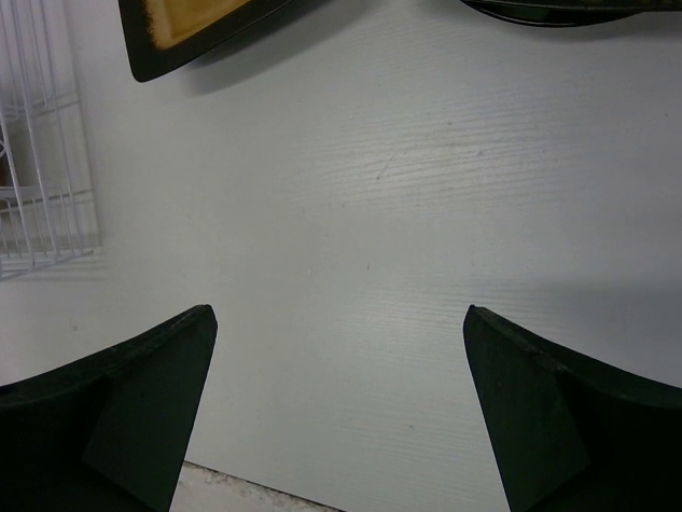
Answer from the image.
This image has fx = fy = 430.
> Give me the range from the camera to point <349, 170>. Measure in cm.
~32.4 cm.
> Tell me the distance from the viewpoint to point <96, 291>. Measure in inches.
~19.5 in.
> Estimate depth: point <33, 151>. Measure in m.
~0.502 m.
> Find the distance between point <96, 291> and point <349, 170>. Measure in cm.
~35.8 cm.
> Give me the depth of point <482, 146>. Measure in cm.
~27.8 cm.
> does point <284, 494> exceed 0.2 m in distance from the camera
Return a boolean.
True
